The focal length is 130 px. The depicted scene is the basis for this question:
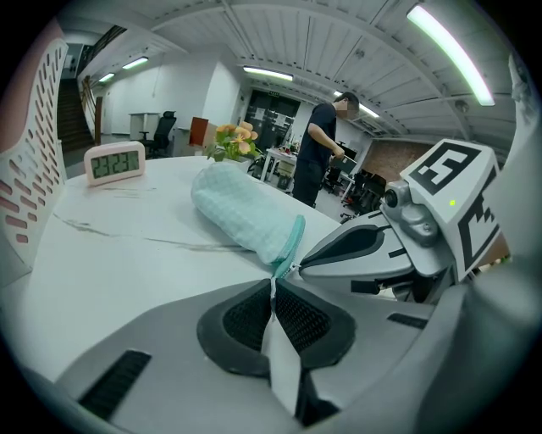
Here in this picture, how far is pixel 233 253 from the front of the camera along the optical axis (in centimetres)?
14.7

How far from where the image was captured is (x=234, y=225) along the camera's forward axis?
150 millimetres

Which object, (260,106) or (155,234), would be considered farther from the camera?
(260,106)

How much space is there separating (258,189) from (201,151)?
2923mm

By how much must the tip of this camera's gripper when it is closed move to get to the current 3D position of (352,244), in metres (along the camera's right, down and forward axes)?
(0.084, -0.021, 0.019)

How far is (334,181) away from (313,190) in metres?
3.11

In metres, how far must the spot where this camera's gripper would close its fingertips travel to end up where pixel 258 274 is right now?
0.04

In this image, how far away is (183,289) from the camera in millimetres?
94

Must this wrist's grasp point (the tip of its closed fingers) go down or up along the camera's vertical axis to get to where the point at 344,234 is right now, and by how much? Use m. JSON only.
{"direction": "up", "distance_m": 0.033}

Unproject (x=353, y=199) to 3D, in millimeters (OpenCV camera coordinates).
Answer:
(2044, -417, 2850)

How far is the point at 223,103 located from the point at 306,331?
400.8cm

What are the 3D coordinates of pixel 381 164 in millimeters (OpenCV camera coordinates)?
(3377, -1582, 3047)

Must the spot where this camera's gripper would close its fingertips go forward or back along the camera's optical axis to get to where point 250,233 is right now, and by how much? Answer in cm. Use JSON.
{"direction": "forward", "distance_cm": 4.0}

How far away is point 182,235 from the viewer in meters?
0.14

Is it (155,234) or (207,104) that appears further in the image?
(207,104)

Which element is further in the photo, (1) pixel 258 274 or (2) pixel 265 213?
(2) pixel 265 213

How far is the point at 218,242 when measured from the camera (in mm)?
154

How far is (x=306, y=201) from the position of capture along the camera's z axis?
1.20 metres

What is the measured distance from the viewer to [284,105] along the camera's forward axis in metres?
3.47

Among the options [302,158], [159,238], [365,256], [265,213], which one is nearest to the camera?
[365,256]

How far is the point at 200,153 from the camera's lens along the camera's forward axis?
2346 mm

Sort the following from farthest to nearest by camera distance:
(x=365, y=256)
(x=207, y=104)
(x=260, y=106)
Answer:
(x=260, y=106) → (x=207, y=104) → (x=365, y=256)

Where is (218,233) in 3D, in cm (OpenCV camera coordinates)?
(-7.1, 2.3, 16.5)

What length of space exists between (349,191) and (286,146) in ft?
7.68

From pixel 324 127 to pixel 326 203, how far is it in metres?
2.28

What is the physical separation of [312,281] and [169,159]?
0.50 meters

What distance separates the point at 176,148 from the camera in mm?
2152
